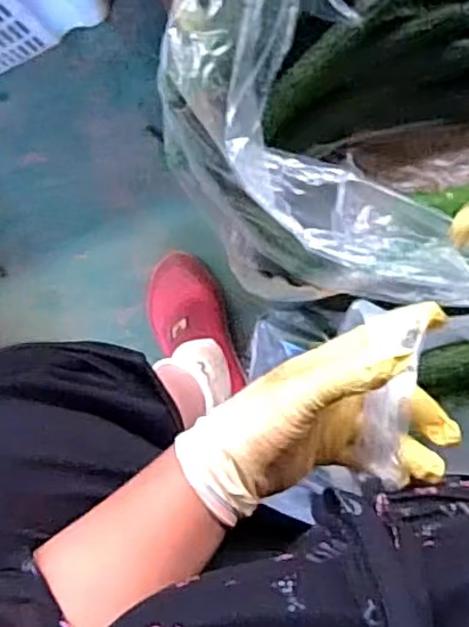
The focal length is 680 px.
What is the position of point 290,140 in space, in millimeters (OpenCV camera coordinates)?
(52, -162, 657)

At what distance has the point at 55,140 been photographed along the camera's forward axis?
92.1 centimetres

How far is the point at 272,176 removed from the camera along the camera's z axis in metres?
0.588

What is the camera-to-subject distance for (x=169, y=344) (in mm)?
808

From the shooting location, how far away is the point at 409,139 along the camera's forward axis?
693 millimetres

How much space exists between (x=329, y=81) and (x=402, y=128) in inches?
4.63

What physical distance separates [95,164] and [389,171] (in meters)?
0.401

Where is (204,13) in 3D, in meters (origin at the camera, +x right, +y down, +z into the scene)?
(-0.025, -0.235, 0.550)

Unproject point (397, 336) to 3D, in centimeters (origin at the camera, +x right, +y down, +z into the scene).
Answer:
(9.5, 1.5, 40.4)

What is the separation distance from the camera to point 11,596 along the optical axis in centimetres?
34.2

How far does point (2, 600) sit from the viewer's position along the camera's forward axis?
1.118 ft

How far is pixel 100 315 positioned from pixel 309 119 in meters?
0.378

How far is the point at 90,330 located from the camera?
865 millimetres

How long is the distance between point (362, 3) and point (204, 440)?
384 mm

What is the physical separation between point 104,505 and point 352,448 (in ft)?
0.493

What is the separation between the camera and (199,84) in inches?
21.68

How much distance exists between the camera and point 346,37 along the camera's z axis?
0.572 meters
